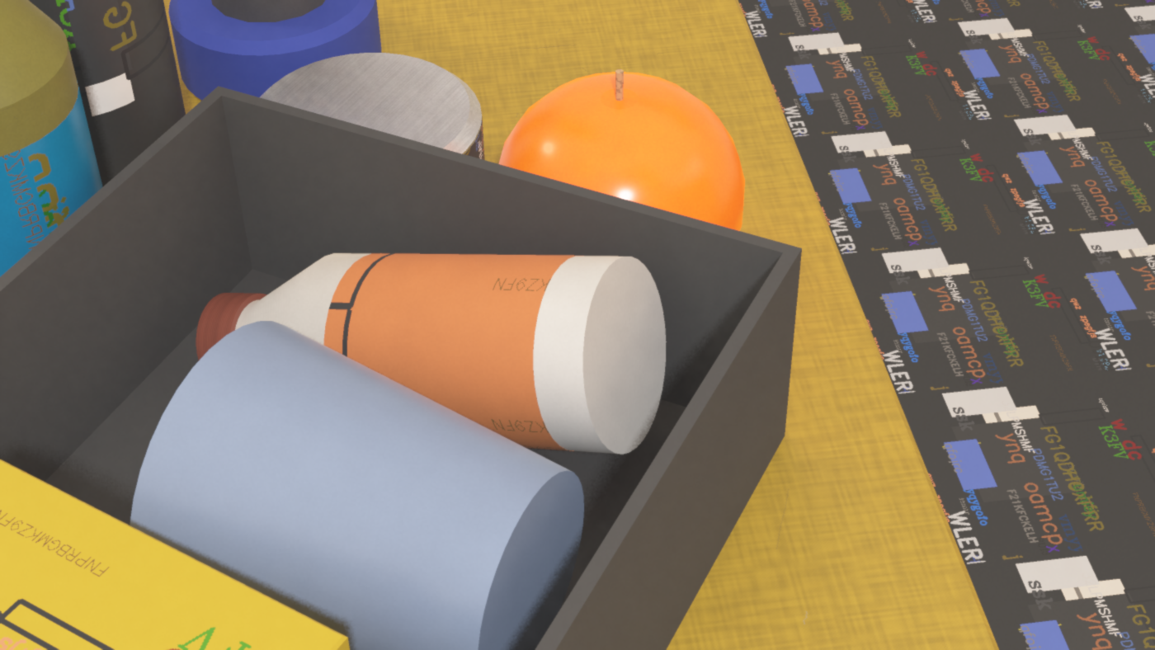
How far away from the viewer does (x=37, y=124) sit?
0.506 meters

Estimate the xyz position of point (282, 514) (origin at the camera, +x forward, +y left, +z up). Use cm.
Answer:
(42.2, 7.2, -4.6)

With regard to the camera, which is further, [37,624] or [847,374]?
[847,374]

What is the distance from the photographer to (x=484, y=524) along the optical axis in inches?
16.36

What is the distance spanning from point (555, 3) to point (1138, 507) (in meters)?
1.247

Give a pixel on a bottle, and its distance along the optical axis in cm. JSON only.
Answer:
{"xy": [486, 336], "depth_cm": 47.7}

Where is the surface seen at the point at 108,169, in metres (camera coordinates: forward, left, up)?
(0.596, 0.162, 0.054)

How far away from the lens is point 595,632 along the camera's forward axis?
1.346 ft

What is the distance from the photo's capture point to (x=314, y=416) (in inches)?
17.00

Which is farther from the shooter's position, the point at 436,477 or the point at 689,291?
the point at 689,291

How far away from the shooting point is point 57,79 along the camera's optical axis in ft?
1.669

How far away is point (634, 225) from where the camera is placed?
0.509m

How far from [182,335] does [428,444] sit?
0.174 m

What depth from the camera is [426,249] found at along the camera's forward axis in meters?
0.556

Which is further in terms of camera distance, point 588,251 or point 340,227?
point 340,227

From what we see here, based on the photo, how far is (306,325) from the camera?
0.504 meters

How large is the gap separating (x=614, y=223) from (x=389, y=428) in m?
0.114

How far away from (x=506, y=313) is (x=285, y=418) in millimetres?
75
